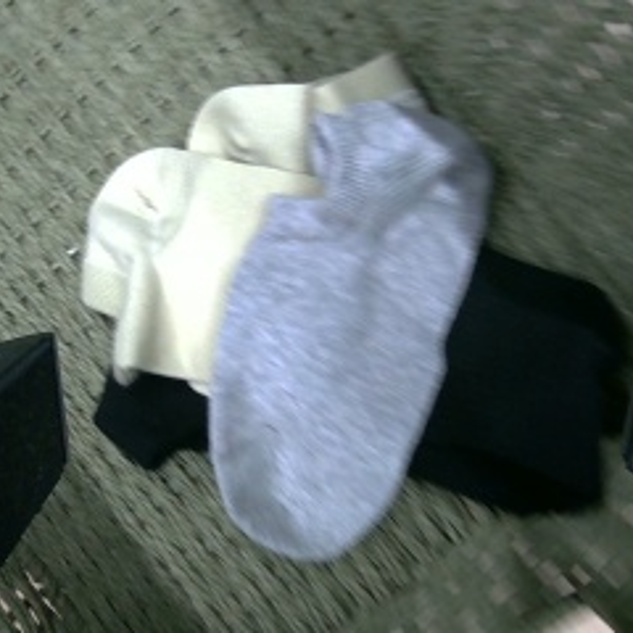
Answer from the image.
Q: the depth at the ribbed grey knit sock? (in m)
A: 0.183 m
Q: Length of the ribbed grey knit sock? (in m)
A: 0.147 m
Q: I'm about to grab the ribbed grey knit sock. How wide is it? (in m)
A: 0.072 m
